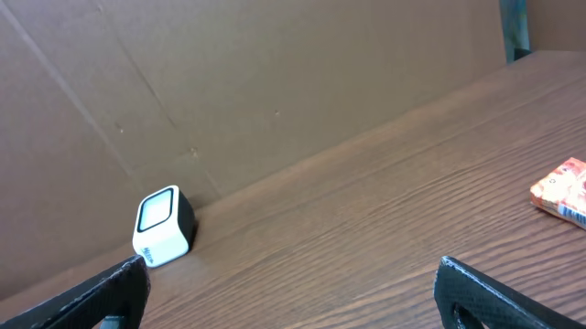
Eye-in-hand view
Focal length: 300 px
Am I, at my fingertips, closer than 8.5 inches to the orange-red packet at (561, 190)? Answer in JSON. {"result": false}
